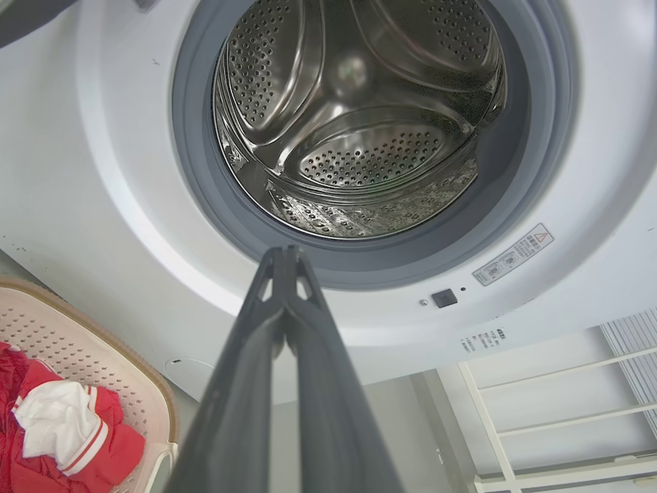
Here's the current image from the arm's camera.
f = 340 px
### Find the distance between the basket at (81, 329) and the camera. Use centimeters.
35.6 cm

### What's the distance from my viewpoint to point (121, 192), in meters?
0.340 m

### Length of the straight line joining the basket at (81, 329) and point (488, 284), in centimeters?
45.7 cm

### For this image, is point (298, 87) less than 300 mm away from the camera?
No

